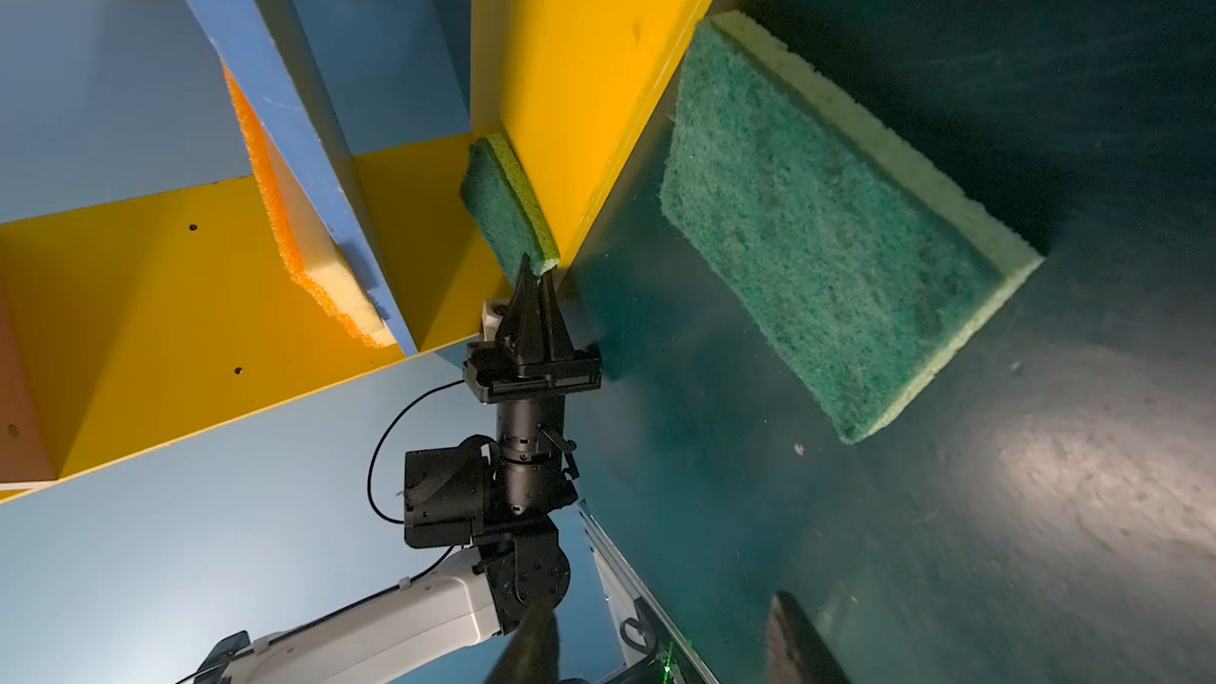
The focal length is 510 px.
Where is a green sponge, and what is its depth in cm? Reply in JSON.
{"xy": [869, 265], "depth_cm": 13.0}
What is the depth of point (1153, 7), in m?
0.086
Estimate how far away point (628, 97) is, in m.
0.230
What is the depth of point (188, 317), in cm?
43.9
